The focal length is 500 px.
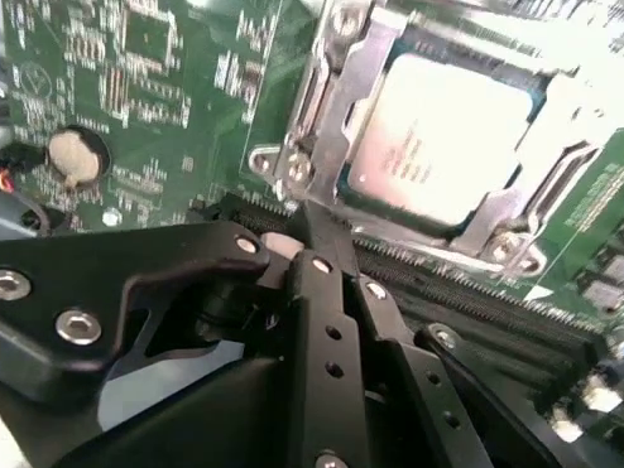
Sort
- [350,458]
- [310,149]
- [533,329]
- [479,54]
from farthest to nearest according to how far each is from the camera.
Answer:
1. [533,329]
2. [310,149]
3. [479,54]
4. [350,458]

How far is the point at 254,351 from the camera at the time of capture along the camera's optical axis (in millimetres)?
112

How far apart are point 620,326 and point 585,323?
0.035 ft

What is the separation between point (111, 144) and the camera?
0.587 ft

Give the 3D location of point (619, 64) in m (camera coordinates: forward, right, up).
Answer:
(0.133, 0.078, 0.043)

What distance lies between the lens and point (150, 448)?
0.205 ft

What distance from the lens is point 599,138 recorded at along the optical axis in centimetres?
14.0

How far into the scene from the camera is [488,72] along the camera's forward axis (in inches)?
5.36

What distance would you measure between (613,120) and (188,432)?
133mm

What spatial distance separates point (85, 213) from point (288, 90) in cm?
10.2

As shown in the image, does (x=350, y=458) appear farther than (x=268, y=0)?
No

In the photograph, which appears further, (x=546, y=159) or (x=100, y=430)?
(x=546, y=159)

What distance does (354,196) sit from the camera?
0.535 ft

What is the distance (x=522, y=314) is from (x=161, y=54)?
0.151m

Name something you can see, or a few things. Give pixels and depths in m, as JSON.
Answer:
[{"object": "green motherboard", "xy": [158, 46], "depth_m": 0.156}]

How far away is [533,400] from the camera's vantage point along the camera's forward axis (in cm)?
19.5

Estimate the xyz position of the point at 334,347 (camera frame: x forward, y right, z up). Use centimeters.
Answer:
(9.1, 0.4, -2.1)

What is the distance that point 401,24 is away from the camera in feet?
0.438
